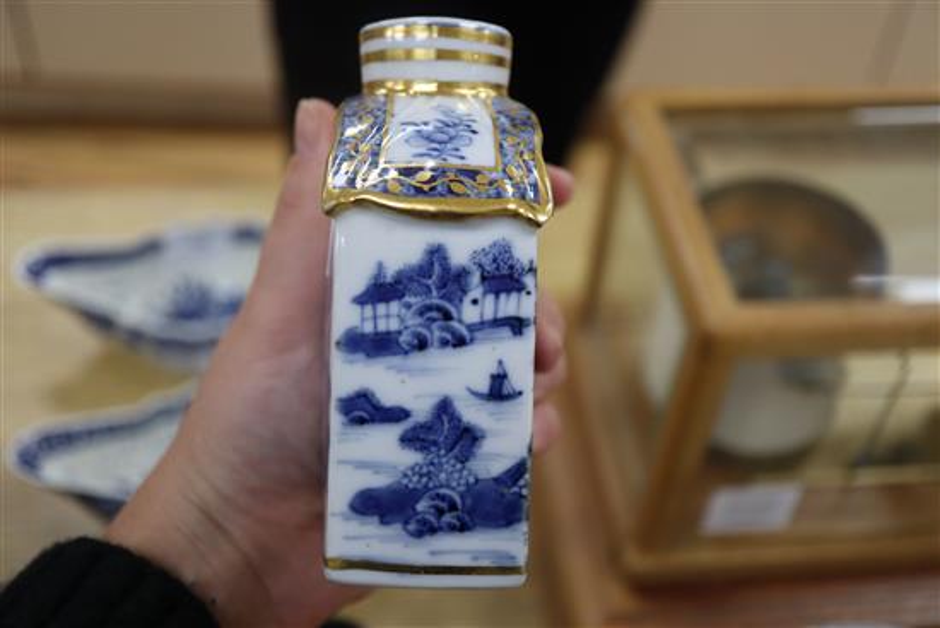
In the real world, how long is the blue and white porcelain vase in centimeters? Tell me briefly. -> About 15.8 centimetres.
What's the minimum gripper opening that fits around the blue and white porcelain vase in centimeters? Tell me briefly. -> The blue and white porcelain vase: about 5.6 centimetres.
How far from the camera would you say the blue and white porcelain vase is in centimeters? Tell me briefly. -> About 32.8 centimetres from the camera.
